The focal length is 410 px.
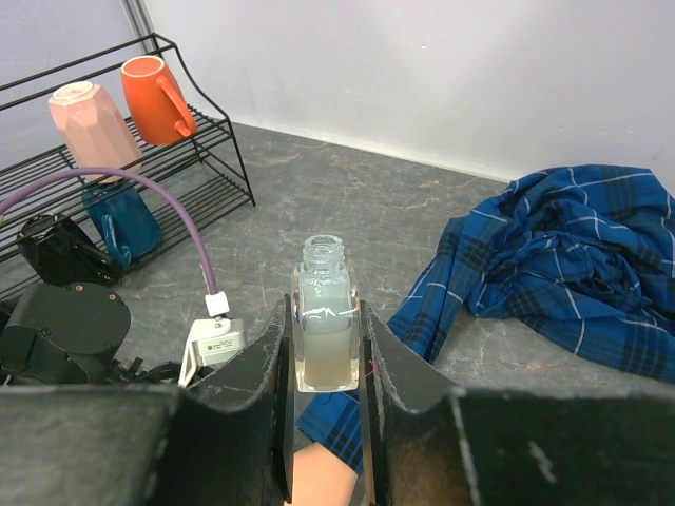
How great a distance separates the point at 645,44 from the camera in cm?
52.9

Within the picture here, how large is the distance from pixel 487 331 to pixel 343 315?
442 mm

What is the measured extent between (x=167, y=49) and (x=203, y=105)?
37.5cm

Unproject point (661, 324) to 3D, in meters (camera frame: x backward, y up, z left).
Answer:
(-0.478, -0.082, -0.382)

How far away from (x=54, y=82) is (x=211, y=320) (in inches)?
27.38

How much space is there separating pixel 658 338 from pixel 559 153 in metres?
0.345

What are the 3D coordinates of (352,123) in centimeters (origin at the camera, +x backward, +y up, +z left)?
(-81.9, 25.9, -3.4)

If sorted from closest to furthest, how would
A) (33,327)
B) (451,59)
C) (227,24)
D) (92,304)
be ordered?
(33,327), (92,304), (451,59), (227,24)

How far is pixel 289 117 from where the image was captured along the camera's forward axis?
883mm

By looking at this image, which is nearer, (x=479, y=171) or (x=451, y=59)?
(x=451, y=59)

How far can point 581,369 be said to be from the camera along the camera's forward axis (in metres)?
0.476

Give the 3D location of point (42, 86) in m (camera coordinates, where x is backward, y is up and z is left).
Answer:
(-0.745, 0.305, 0.534)

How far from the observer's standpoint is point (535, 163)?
70.2 cm

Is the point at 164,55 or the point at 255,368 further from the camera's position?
the point at 164,55

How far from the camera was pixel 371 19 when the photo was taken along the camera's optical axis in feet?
2.189

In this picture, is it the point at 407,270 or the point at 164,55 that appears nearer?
the point at 407,270

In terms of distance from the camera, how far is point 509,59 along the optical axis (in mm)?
613

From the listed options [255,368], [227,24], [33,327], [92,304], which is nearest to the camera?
[255,368]

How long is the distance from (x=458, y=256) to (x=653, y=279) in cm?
23.0

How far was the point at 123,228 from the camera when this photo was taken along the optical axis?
59.8cm

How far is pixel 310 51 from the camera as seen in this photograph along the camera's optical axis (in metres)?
0.755

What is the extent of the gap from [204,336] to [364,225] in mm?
388

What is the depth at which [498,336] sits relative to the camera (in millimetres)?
514
